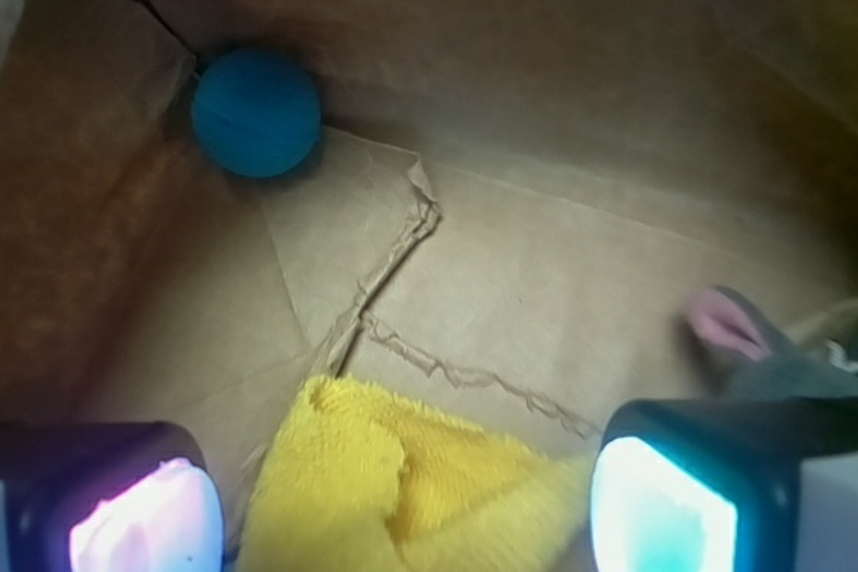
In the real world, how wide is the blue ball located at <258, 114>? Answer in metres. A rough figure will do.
0.04 m
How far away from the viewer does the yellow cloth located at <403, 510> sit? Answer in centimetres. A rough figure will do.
10 cm
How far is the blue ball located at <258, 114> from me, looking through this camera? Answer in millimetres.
149 mm
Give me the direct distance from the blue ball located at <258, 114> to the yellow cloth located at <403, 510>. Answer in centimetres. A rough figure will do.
12 cm
